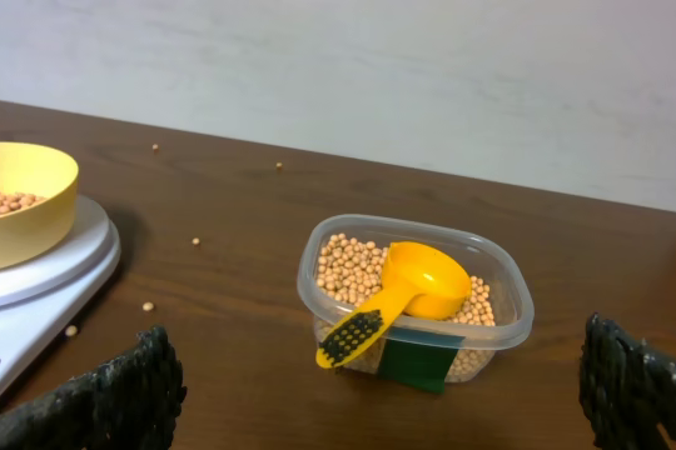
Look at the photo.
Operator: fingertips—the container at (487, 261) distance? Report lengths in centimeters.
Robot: 25.0cm
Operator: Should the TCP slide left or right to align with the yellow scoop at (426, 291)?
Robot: Right
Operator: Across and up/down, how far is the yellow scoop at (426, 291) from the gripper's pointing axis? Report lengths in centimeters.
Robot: Right by 3.5cm / down by 8.0cm
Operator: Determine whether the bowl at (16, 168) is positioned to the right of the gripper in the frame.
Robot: No
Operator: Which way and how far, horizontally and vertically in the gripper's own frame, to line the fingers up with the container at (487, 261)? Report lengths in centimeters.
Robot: Right by 9.3cm / down by 9.3cm
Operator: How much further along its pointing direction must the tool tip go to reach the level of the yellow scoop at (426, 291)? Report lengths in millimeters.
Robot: 151mm
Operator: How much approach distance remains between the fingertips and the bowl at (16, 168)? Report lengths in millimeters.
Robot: 226mm
